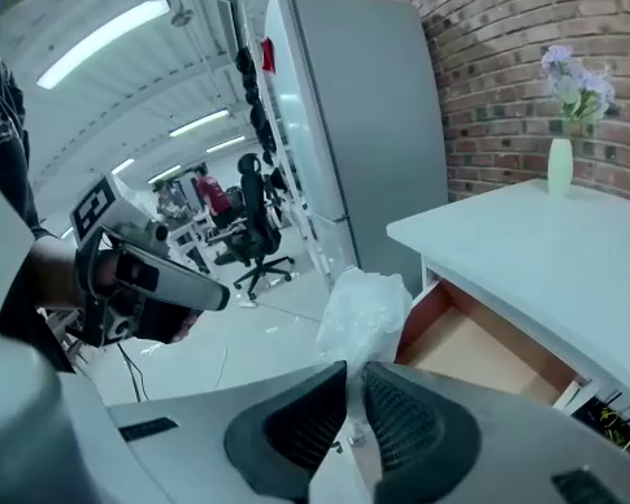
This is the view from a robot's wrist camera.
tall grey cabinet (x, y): [365, 126]
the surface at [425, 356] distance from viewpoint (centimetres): 35
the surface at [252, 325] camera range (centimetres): 147
